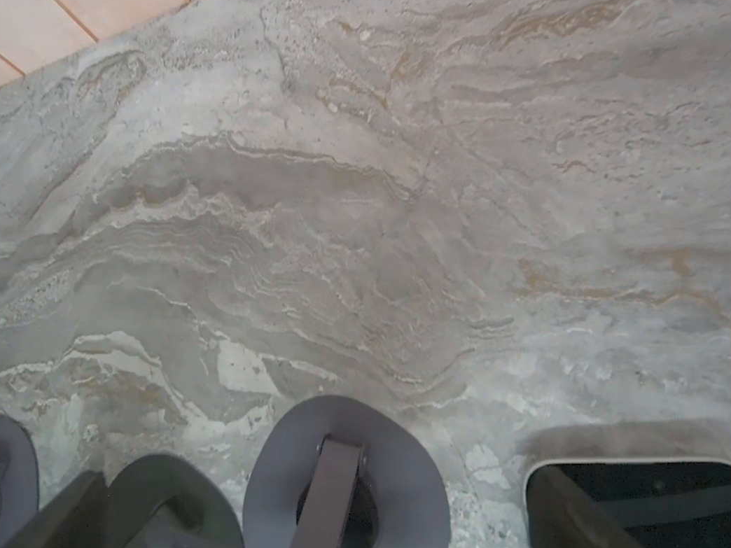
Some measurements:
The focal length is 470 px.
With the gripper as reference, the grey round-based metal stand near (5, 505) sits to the left.
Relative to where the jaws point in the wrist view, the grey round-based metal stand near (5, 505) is 141 mm down.
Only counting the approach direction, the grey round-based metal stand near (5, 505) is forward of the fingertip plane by 95 mm.
